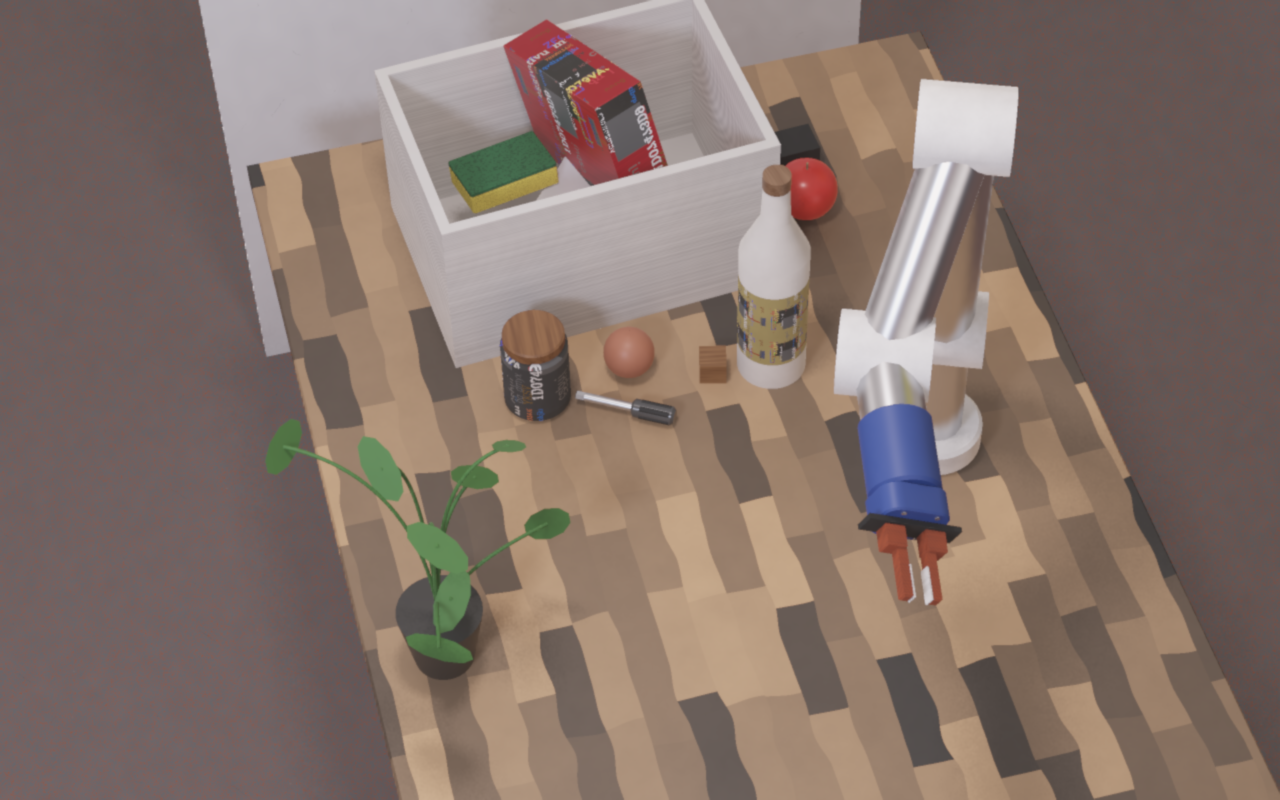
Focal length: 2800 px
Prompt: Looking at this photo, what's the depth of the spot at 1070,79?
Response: Maybe 4.28 metres.

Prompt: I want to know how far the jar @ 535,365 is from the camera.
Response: Its depth is about 2.99 metres.

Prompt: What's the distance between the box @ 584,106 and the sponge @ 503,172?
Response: Best guess: 0.15 metres.

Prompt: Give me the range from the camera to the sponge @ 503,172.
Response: That's 3.10 metres.

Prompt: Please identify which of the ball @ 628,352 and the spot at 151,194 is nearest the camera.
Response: The nearer one is the ball @ 628,352.

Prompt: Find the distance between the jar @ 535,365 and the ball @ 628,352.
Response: 0.12 metres

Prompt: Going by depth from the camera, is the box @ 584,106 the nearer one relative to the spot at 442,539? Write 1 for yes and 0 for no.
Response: 0

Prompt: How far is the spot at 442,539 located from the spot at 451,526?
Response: It comes to 0.39 metres.

